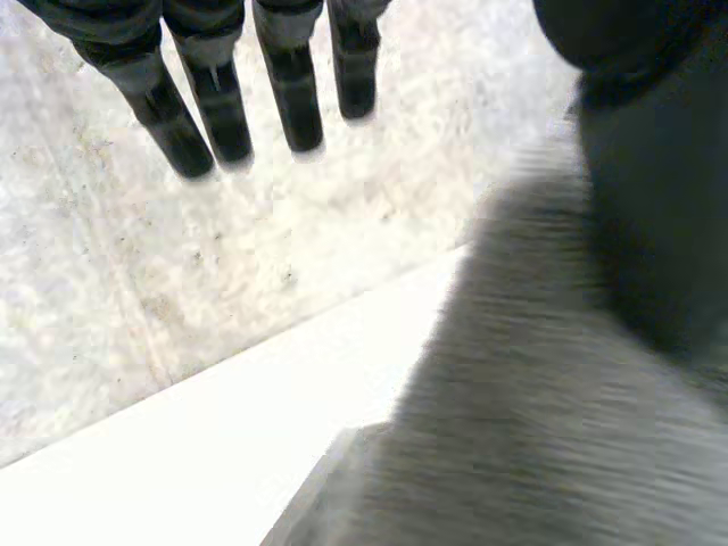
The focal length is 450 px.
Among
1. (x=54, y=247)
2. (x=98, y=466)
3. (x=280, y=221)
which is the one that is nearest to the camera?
(x=98, y=466)

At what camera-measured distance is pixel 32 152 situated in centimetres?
50.2

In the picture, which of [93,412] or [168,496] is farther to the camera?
[93,412]

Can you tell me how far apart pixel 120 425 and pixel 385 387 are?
33.2cm

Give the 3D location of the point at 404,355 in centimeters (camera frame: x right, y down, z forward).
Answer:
(4.1, 8.2, 46.5)

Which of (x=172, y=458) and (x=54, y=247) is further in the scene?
(x=54, y=247)

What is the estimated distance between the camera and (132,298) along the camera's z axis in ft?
1.85

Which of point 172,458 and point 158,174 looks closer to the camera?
point 172,458

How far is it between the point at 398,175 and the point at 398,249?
12.7cm

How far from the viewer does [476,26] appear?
2.756 feet

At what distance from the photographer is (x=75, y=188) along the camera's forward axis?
1.723 ft

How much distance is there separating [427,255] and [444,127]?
235 mm

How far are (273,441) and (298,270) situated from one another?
13.31 inches

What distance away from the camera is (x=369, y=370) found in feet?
1.50

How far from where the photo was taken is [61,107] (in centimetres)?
51.4

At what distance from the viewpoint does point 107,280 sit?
548mm

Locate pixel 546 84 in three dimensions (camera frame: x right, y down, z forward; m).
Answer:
(0.389, -0.413, 0.952)

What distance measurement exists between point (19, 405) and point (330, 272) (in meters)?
0.42

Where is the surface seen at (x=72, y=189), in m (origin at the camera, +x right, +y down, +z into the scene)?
(-0.347, -0.104, 0.524)

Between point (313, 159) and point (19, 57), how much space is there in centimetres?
36.5

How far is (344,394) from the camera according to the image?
423 millimetres

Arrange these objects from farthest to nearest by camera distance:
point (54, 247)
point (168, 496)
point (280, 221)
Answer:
point (280, 221), point (54, 247), point (168, 496)

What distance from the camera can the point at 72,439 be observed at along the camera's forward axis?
52.0 centimetres
